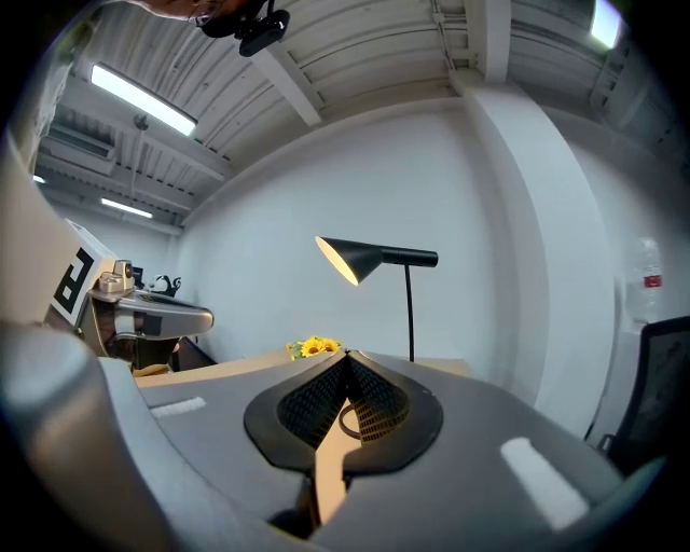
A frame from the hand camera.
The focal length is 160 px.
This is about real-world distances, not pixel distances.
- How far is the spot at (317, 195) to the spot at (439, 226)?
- Around 37.9 inches.
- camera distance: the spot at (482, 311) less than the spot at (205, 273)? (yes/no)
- Yes.
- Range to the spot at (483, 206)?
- Its depth is about 29.8 inches.
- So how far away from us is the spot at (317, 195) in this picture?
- Maybe 50.0 inches.
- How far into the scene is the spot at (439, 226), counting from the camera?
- Its depth is about 33.9 inches.
